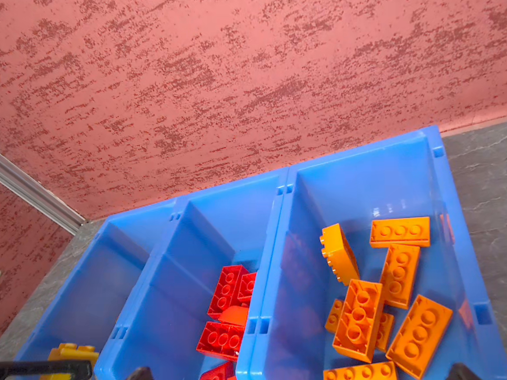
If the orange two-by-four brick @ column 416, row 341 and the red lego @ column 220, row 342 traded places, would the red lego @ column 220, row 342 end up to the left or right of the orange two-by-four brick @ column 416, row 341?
right
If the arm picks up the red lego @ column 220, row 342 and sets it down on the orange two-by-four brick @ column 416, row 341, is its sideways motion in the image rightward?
yes
